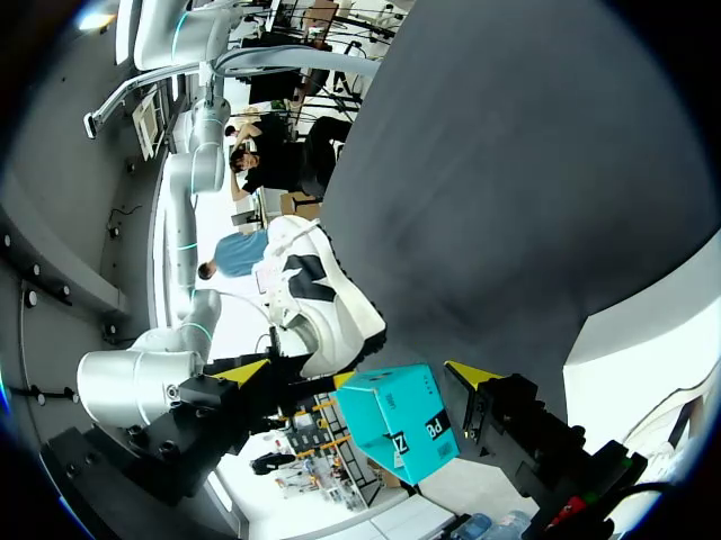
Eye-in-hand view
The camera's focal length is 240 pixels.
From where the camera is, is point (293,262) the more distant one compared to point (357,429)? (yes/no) No.
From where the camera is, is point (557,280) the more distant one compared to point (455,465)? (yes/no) No.
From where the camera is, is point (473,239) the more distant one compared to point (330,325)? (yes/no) Yes.
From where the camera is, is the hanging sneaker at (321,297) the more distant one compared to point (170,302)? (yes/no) No.
